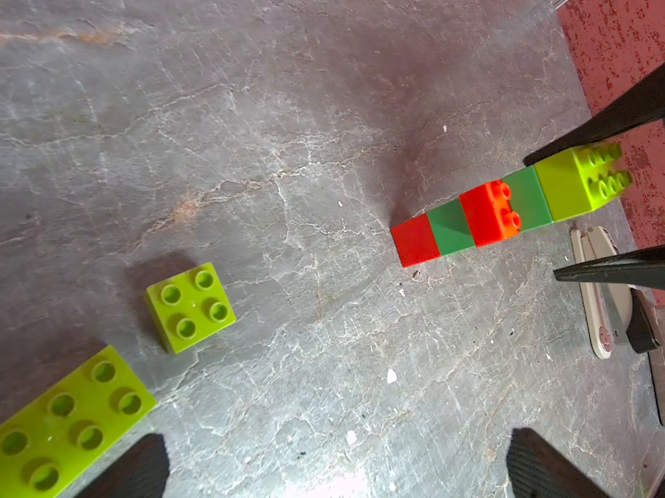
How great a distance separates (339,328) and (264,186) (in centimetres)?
10.1

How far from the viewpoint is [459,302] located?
307mm

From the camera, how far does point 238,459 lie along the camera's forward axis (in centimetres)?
18.1

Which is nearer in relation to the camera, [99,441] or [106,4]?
[99,441]

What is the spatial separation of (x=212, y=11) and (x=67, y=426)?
0.239 m

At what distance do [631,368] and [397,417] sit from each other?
0.428 meters

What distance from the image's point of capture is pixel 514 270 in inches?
14.47

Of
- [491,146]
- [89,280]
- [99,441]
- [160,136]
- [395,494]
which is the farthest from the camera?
[491,146]

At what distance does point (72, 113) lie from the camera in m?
0.179

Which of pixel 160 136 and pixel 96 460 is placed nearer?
pixel 96 460

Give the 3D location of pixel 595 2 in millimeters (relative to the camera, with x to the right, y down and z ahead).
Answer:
(488, -428, 641)

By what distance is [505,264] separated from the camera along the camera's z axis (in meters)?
0.360

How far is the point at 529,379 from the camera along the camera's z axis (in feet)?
1.097

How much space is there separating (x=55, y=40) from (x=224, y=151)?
9.4 centimetres

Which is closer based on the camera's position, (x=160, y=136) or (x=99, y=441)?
(x=99, y=441)

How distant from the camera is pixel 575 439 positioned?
0.352 metres

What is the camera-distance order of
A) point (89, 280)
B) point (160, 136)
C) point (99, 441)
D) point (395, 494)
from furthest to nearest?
point (395, 494), point (160, 136), point (89, 280), point (99, 441)

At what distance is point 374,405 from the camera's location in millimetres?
234

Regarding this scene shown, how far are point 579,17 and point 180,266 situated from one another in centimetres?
84.2

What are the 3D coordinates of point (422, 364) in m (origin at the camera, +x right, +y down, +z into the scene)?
(0.069, 0.082, 0.266)

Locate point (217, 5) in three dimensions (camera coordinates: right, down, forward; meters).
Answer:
(-0.079, -0.156, 0.243)

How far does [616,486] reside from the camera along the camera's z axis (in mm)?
374

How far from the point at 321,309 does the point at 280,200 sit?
72 mm
